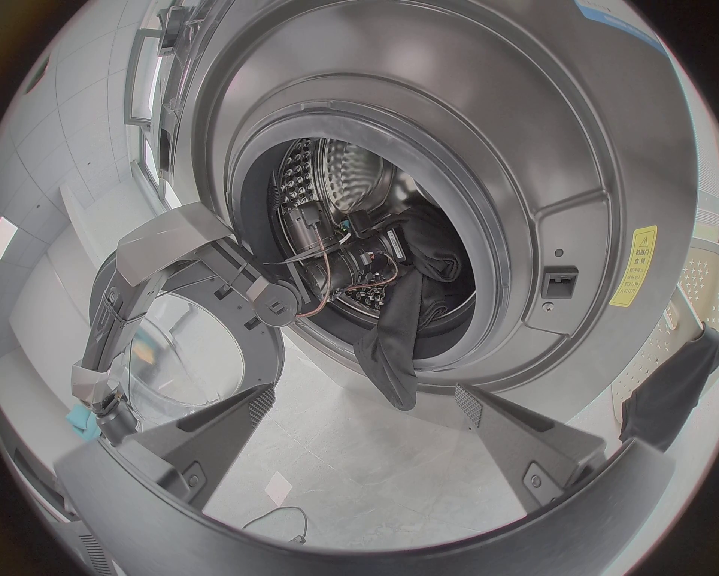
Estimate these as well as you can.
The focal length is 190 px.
(1) Distance of the point at (464, 368) from the lens (mm)? Reply in plain English.
Solution: Roughly 205 millimetres.
(2) Which one is closer to the lens, the point at (520, 251) or the point at (400, 441), in this image? Reply in plain English.
Solution: That's the point at (520, 251).
(3) What distance is the point at (491, 285) from the camera at (mm)? Reply in plain English.
Solution: 112 millimetres, roughly.
(4) how far is it the point at (520, 251) to the point at (301, 112)
(in mm) Reply in plain English.
Solution: 152 millimetres or so.
(5) Does the point at (340, 128) fall at a range of less than 200 millimetres from the camera? Reply YES or NO.
Solution: YES
(6) 200 millimetres: is the point at (536, 274) farther than that from the camera? Reply YES or NO.
Solution: NO
